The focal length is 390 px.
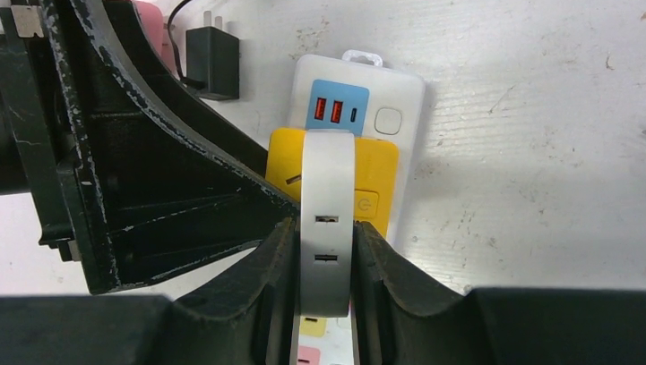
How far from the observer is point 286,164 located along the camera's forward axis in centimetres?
17.6

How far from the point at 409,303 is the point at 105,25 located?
0.379 ft

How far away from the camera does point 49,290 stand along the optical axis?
42.6 centimetres

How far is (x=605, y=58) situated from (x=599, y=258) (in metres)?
0.114

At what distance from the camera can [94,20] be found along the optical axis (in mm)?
110

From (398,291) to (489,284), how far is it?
193mm

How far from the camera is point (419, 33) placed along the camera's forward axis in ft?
0.830

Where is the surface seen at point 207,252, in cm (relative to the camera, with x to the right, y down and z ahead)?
(-4.6, 2.8, 15.7)

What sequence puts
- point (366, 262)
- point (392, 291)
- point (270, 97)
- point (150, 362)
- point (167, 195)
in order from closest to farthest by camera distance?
1. point (150, 362)
2. point (392, 291)
3. point (366, 262)
4. point (167, 195)
5. point (270, 97)

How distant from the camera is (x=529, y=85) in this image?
0.749 feet

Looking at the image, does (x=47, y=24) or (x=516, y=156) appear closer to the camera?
(x=47, y=24)

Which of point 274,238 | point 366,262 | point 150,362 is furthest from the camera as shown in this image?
point 274,238

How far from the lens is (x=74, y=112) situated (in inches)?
4.64

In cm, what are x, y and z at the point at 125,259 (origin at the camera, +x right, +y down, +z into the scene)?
(-7.1, 2.8, 14.2)

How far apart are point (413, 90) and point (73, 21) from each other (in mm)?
170

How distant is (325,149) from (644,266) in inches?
8.16

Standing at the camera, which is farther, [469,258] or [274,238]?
[469,258]

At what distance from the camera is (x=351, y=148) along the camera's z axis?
0.121m

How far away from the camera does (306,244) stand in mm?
121

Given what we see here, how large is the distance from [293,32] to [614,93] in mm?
211

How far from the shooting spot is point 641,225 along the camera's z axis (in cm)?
20.9

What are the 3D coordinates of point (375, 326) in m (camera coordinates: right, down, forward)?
(0.011, 0.029, 0.077)

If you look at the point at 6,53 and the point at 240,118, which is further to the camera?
the point at 240,118
